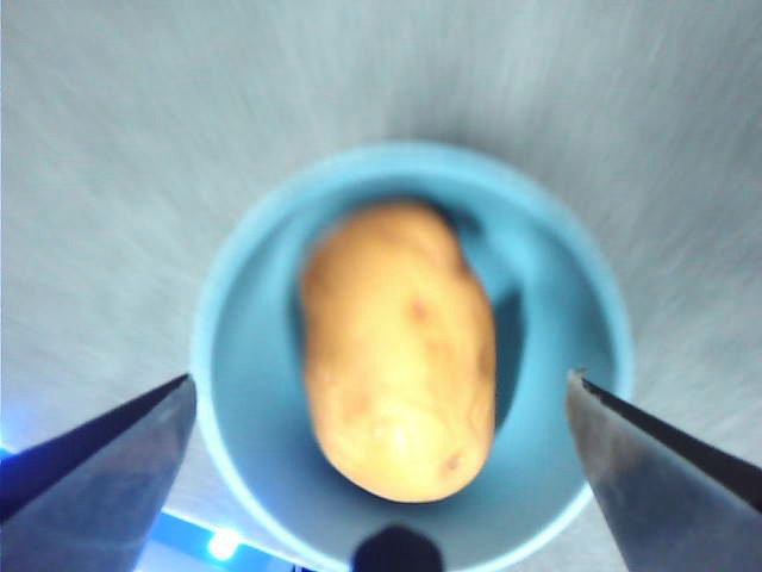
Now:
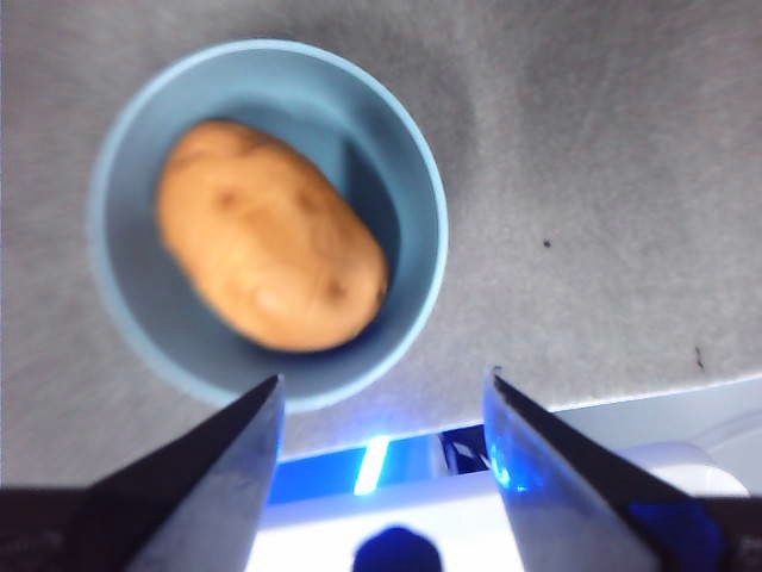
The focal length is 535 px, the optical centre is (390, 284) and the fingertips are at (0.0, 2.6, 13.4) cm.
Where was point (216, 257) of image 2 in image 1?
[370, 363]
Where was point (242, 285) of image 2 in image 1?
[376, 406]
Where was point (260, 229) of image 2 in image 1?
[435, 366]
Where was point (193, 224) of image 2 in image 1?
[368, 311]
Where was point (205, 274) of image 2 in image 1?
[340, 369]
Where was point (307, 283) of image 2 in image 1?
[442, 445]
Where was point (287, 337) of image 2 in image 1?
[372, 476]
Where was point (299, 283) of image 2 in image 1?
[435, 441]
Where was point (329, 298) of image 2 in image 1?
[447, 469]
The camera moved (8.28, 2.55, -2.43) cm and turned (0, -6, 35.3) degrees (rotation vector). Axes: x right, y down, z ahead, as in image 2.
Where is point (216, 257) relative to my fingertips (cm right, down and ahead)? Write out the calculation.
In image 1: (370, 363)
Lens distortion: small
Without the rotation = (370, 363) rotated by (0, 6, -35.3) degrees = (472, 344)
Disparity in x = 472 - 216 = 256 px
Pixels from centre = 472 - 390 = 82 px
Depth = (focal length · move right - pixels from centre · move ahead) / disparity = (535 · 8.28 - 82 · (-2.43)) / 256 = (4429.8 - (-199.26)) / 256 = 4629.06 / 256 = 18.1 cm
Right of the camera = (x - centre x) · depth / focal length = (216 - 390) · 18.1 / 535 = -5.9 cm
Down from the camera = (y - centre y) · depth / focal length = (257 - 284) · 18.1 / 535 = -0.9 cm
From the fingertips = (right, down, depth) - fingertips = (-5.9, -0.9, 18.1) - (0.0, 2.6, 13.4) = (-5.9, -3.5, 4.7) cm
Would the fingertips close on that exact spot? no
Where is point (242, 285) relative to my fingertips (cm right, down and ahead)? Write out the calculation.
In image 1: (376, 406)
Lens distortion: small
Without the rotation = (376, 406) rotated by (0, 6, -35.3) degrees = (503, 376)
Disparity in x = 503 - 242 = 261 px
Pixels from centre = 503 - 390 = 113 px
Depth = (focal length · move right - pixels from centre · move ahead) / disparity = (535 · 8.28 - 113 · (-2.43)) / 261 = (4429.8 - (-274.59)) / 261 = 4704.39 / 261 = 18.0 cm
Right of the camera = (x - centre x) · depth / focal length = (242 - 390) · 18.0 / 535 = -5.0 cm
Down from the camera = (y - centre y) · depth / focal length = (285 - 284) · 18.0 / 535 = 0.0 cm
From the fingertips = (right, down, depth) - fingertips = (-5.0, 0.0, 18.0) - (0.0, 2.6, 13.4) = (-5.0, -2.6, 4.6) cm
Would the fingertips close on that exact spot? no
